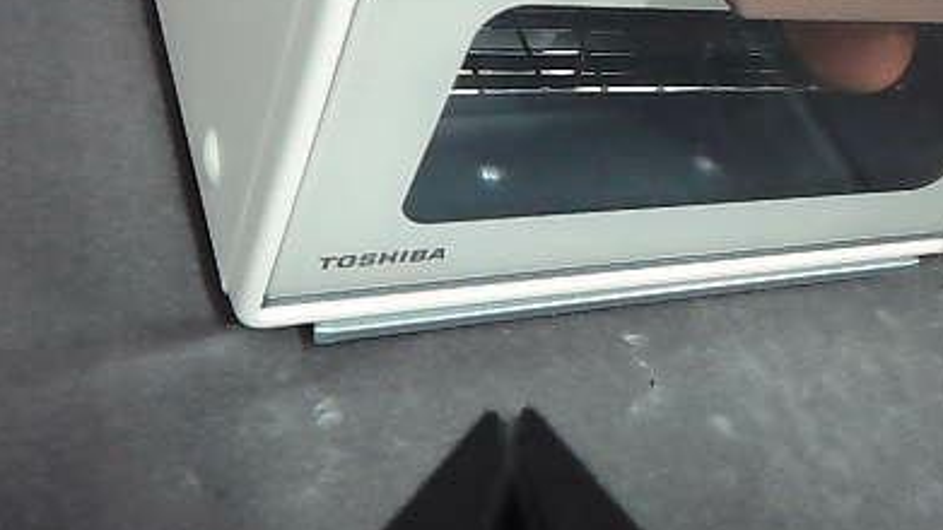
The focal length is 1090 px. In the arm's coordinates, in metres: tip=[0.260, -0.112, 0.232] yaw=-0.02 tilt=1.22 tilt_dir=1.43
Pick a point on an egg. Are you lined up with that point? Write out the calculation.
Egg: pixel (850, 56)
Where the gripper would land if it went straight down: below the picture
Gap right in the picture ≈ 0.120 m
Gap up in the picture ≈ 0.192 m
Picture right, in the arm's axes = (cos(yaw), sin(yaw)) = (cos(-0.02), sin(-0.02)) = (1.000, -0.020)
Picture up, in the arm's axes = (-sin(yaw), cos(yaw)) = (0.020, 1.000)
Move = gap right × picture right + gap up × picture up = 0.120 × (1.000, -0.020) + 0.192 × (0.020, 1.000) = (0.124, 0.190) m
New position = tip + move = (0.260, -0.112) + (0.124, 0.190) = (0.384, 0.078) m
Distance to move = √(0.124² + 0.190²) = 0.227 m
Lined up (within 0.02 m)? 0.227 ≥ 0.02, so no
